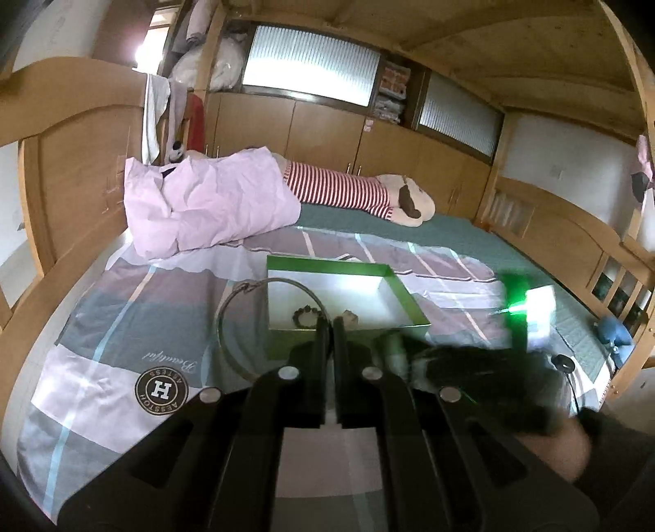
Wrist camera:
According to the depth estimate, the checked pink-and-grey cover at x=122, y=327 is 31.2 centimeters from the camera.
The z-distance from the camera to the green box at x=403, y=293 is 49.5 centimeters.
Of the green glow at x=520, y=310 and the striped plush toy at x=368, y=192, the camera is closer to the green glow.
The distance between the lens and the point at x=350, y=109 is 121.7 centimeters.
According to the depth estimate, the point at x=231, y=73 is 92.7 centimeters from the camera.
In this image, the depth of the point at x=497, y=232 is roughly 148.2 centimeters.
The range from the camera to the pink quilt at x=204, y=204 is 59.0 centimeters.
